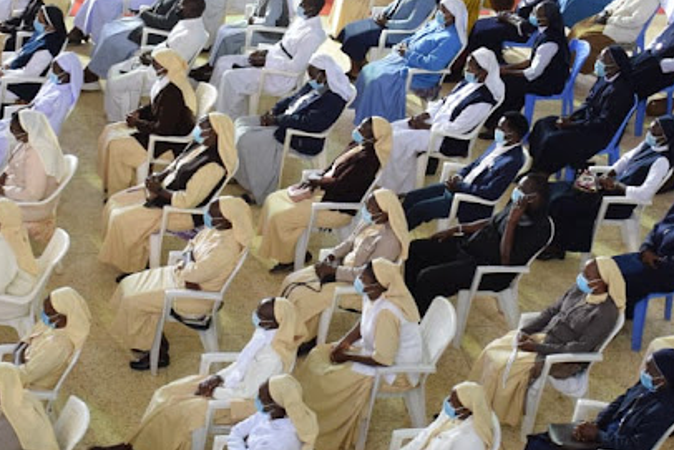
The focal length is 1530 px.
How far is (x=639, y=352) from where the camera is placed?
27.9ft

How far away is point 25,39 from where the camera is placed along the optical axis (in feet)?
35.4

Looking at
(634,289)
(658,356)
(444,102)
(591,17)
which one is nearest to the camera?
(658,356)

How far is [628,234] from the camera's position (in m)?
9.18

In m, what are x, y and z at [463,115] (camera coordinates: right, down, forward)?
(0.79, -0.68, 9.55)

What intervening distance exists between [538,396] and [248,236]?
5.57 feet

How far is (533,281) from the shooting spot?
914 centimetres

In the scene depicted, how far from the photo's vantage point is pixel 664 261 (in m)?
8.28

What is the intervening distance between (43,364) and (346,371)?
1.45 metres

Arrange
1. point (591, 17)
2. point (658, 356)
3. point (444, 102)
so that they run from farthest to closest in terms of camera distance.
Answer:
point (591, 17)
point (444, 102)
point (658, 356)

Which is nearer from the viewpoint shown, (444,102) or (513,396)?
(513,396)

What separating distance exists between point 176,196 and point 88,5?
11.5 ft

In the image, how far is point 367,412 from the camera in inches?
293

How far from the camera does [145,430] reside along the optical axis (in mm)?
7199

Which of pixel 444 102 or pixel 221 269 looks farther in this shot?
pixel 444 102

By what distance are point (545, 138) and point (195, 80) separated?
2.73 metres

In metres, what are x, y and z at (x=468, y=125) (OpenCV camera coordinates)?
(0.83, -0.62, 9.59)

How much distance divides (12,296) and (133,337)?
68 cm

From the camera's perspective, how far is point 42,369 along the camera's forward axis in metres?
7.00

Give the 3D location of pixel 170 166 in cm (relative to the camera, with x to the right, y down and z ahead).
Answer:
(-99, -35, 911)

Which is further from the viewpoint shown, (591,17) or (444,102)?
(591,17)

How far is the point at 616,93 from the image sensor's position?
32.1 ft

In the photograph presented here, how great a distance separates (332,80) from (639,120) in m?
2.70
